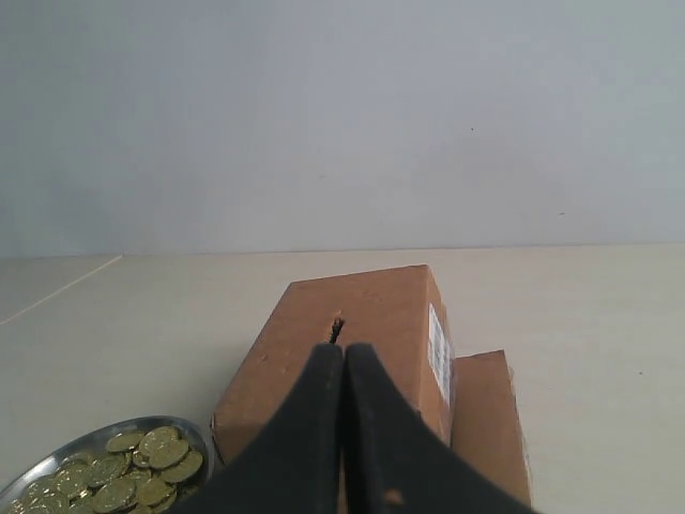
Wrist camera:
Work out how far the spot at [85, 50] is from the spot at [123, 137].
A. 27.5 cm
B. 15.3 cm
B
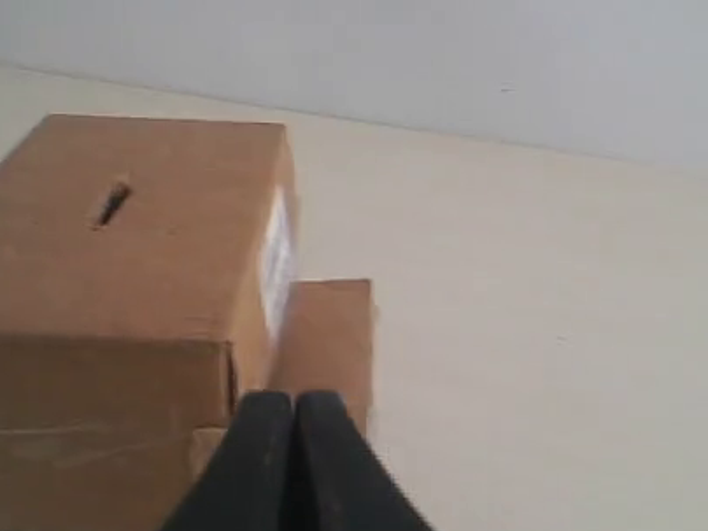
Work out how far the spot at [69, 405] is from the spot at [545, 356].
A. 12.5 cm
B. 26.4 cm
B
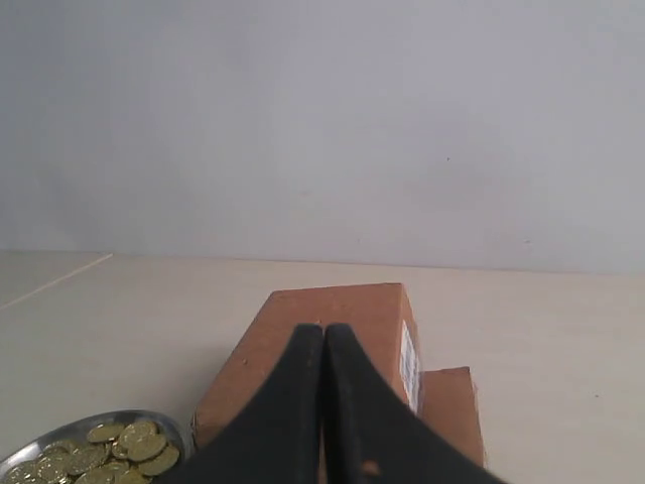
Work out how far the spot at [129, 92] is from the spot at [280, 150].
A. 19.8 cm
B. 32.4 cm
B
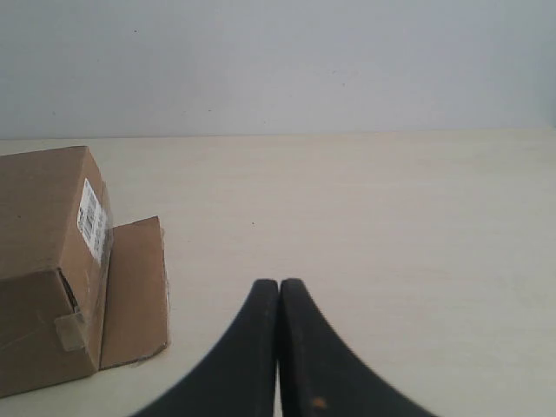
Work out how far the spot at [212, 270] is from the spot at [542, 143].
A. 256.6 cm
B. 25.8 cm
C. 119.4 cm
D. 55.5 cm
D
